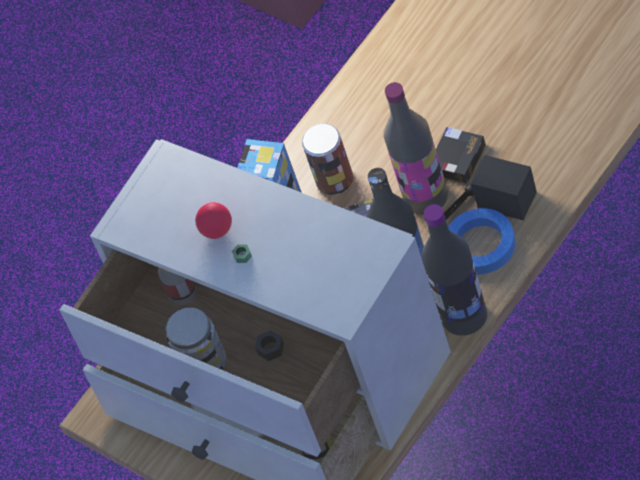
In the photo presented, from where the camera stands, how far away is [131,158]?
19.258 feet

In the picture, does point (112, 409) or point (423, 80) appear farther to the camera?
point (423, 80)

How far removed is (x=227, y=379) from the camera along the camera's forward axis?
4.323m

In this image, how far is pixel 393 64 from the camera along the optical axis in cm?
499.7

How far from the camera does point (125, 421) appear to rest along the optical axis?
467.4cm

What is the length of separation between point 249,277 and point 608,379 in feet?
3.851

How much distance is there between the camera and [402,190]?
15.665 feet

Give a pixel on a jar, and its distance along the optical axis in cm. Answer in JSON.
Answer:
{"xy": [195, 337], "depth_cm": 441.4}

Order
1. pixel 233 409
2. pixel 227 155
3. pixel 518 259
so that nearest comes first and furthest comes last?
pixel 233 409 → pixel 518 259 → pixel 227 155

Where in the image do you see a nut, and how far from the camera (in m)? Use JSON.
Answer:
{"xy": [239, 250], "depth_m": 4.422}

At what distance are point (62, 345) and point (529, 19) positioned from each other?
123.5 centimetres

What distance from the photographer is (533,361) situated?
17.760 feet

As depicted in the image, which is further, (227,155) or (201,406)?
(227,155)

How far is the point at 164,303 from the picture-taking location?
15.083 feet

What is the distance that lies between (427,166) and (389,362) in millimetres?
407

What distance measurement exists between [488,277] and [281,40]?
138.0cm

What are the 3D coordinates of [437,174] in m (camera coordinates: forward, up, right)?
(4.747, 0.108, 0.193)

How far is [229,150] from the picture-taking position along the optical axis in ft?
19.131

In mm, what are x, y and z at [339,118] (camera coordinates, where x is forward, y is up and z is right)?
(4956, 209, 33)
